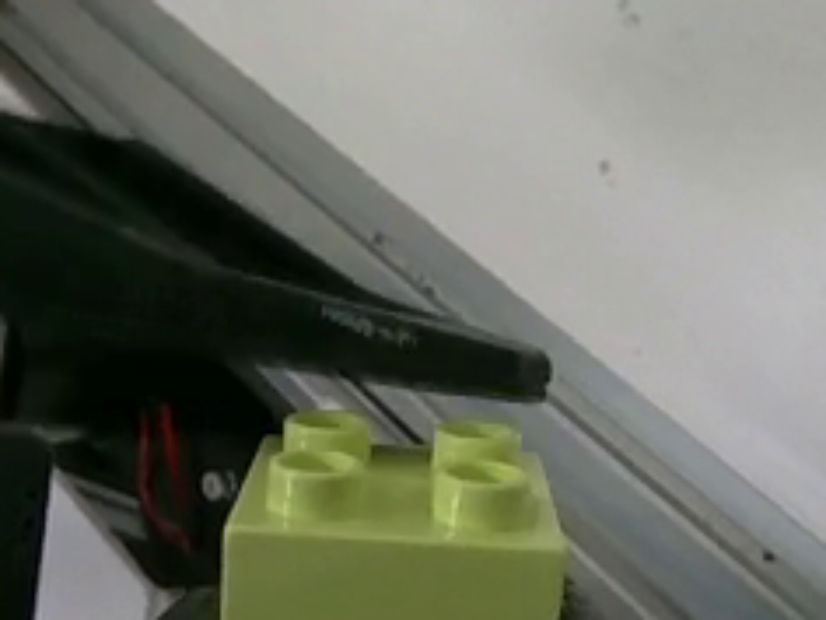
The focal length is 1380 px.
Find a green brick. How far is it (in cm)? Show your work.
Location: (390, 572)
Edge pixels: (227, 560), (562, 583)
Apparent size = sqrt((562 - 227)**2 + (583 - 560)**2) = 336 px
Physical size ~ 3.1 cm
Distance from the camera = focal length * physical size / apparent size = 1380 * 3.1 / 336 = 12.7 cm
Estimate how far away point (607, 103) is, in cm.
36.9
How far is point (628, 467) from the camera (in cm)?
37.5
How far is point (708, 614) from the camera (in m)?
0.363
